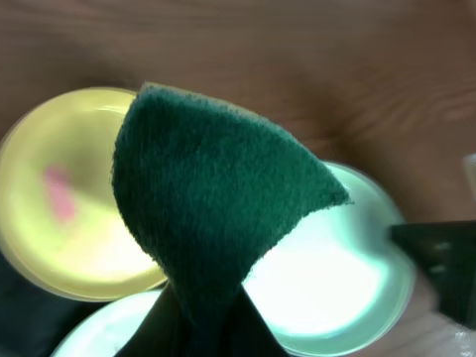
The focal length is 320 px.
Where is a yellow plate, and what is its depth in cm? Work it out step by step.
Position in the image: (65, 242)
Opposite edges: (52, 99), (85, 300)
Size in the image = √((85 − 52)² + (300 − 99)²) = 204 px
True size ≈ 16.7 cm
Distance from the camera = focal length × true size ÷ size in the image = 320 × 16.7 ÷ 204 = 26.2 cm
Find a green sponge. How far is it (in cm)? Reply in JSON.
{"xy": [219, 182], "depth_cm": 7.0}
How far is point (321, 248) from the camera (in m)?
0.345
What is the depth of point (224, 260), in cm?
7.1
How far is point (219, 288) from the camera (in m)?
0.071
